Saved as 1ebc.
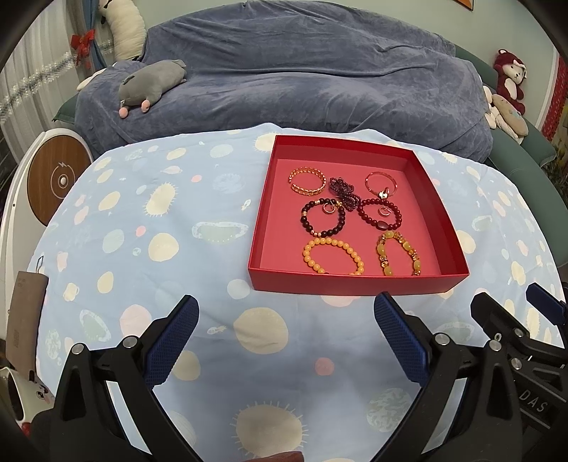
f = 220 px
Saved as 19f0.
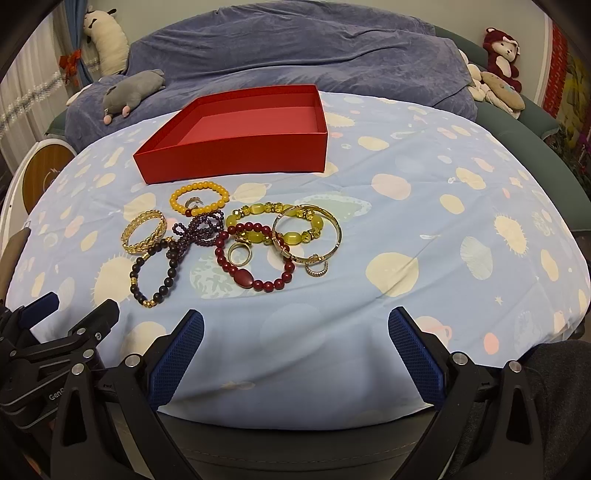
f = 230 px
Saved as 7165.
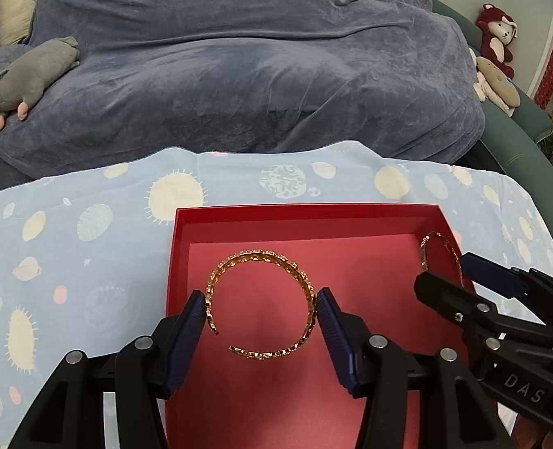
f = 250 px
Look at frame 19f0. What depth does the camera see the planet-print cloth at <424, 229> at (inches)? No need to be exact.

8 inches

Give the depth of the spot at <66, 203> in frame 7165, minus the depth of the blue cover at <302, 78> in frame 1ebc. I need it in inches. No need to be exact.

-24 inches

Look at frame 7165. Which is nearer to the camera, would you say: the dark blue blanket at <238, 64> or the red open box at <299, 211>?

the red open box

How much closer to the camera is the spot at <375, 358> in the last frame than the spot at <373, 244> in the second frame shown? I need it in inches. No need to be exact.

5 inches

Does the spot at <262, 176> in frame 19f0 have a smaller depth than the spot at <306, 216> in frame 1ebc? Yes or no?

yes

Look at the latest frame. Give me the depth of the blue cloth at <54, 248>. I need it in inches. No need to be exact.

7 inches

